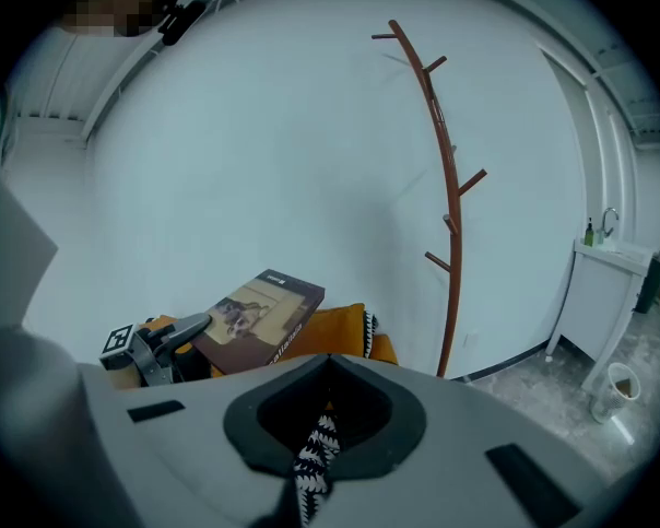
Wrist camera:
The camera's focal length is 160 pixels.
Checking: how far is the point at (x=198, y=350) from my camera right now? approx. 20.0 cm
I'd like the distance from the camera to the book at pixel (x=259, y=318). approx. 25.6 cm
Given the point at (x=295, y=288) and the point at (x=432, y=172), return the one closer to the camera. the point at (x=295, y=288)
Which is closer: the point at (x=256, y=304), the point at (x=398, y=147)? the point at (x=256, y=304)
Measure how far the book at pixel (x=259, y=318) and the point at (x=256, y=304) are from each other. approx. 3.5 cm
